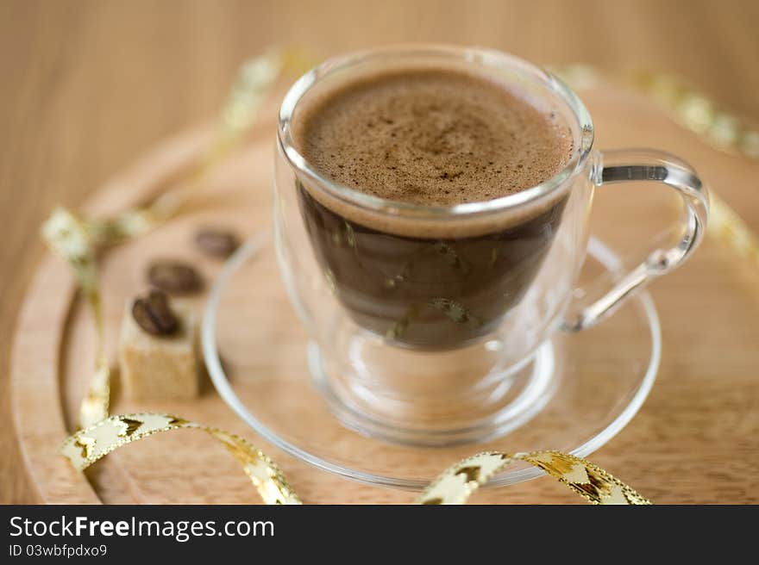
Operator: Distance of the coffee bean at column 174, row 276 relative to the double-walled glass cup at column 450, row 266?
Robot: around 8.1 centimetres
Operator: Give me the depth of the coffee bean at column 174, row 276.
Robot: around 32.9 centimetres
